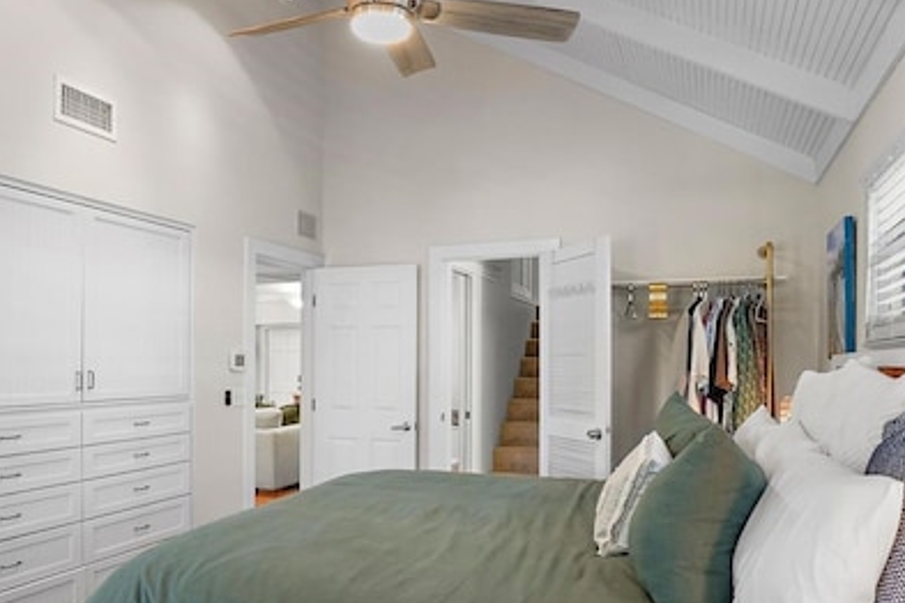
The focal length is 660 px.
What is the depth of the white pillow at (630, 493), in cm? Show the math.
Endpoints: (656, 431), (597, 553)
Real size ≈ 37.5 cm
Size in the image = √((656 - 597)² + (553 - 431)²) = 136 px
Depth = focal length × real size / size in the image = 660 × 37.5 / 136 = 182.0 cm
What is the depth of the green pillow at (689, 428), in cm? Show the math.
Endpoints: (671, 455), (716, 423)
Real size ≈ 16.7 cm
Size in the image = √((716 - 671)² + (455 - 423)²) = 55 px
Depth = focal length × real size / size in the image = 660 × 16.7 / 55 = 200.4 cm
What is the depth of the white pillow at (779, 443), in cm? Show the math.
Endpoints: (758, 409), (804, 462)
Real size ≈ 19.4 cm
Size in the image = √((804 - 758)² + (462 - 409)²) = 70 px
Depth = focal length × real size / size in the image = 660 × 19.4 / 70 = 182.9 cm
